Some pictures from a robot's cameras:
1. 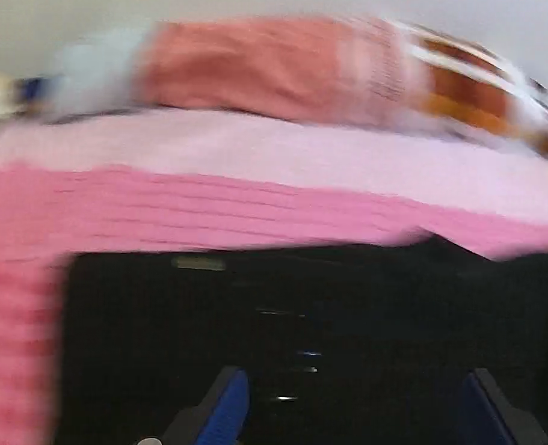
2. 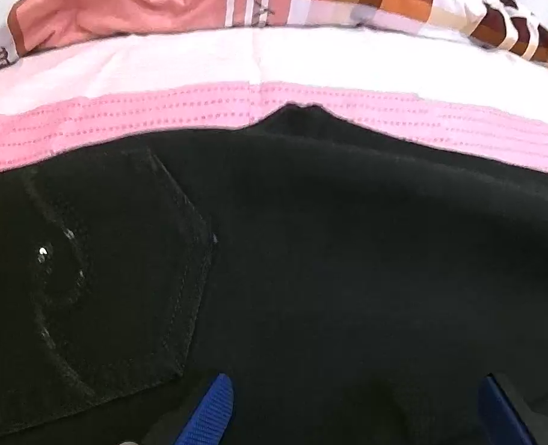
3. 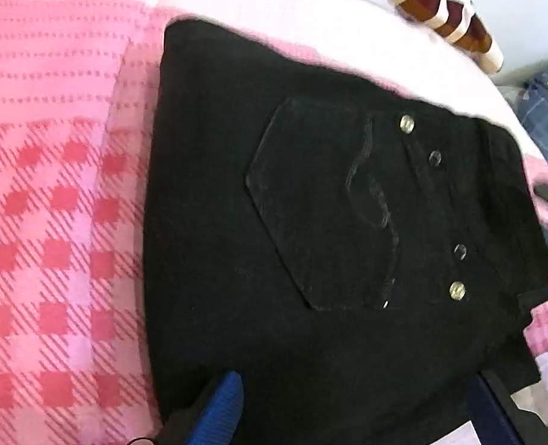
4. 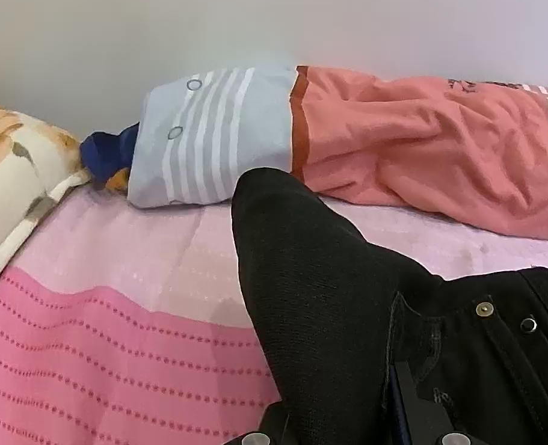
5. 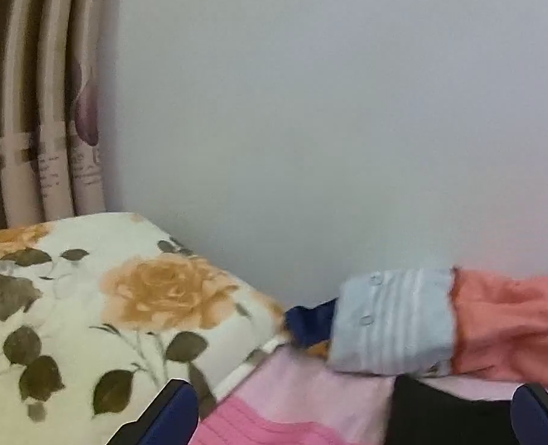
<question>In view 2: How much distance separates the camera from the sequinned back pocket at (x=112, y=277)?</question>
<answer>14.9 cm.</answer>
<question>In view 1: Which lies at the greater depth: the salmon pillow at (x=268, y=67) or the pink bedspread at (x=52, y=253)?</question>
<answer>The salmon pillow.</answer>
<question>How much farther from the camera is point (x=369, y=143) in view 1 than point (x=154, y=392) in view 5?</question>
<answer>14.0 cm.</answer>
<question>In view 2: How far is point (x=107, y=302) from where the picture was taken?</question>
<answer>14.3 cm.</answer>
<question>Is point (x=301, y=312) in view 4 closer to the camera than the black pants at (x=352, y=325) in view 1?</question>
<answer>Yes.</answer>
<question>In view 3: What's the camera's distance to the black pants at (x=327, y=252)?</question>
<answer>15.9 cm.</answer>
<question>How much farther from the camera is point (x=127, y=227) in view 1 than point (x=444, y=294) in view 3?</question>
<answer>11.7 cm.</answer>
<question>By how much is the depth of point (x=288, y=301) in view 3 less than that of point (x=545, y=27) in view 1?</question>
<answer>35.8 cm.</answer>
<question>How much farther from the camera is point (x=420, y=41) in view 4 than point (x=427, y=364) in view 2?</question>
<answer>23.3 cm.</answer>
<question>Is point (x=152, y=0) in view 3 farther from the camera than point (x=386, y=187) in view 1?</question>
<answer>No.</answer>
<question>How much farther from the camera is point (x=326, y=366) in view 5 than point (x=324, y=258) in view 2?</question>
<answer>26.7 cm.</answer>
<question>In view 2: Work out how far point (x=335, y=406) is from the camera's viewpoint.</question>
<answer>13.0 cm.</answer>
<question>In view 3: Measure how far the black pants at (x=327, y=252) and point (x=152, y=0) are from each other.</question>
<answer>25.3 cm.</answer>
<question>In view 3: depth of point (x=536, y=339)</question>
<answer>27.4 cm.</answer>
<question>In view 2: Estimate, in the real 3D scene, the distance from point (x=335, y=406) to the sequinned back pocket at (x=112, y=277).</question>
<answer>10.7 cm.</answer>
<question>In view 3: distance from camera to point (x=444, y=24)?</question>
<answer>48.8 cm.</answer>
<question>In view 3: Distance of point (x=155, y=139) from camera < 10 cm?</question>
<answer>No.</answer>
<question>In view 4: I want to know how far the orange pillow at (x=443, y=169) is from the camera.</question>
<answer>30.8 cm.</answer>
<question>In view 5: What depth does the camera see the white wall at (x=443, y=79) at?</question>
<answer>45.9 cm.</answer>
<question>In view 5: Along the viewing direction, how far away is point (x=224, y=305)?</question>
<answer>44.0 cm.</answer>
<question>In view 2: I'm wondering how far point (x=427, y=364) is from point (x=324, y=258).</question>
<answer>6.6 cm.</answer>
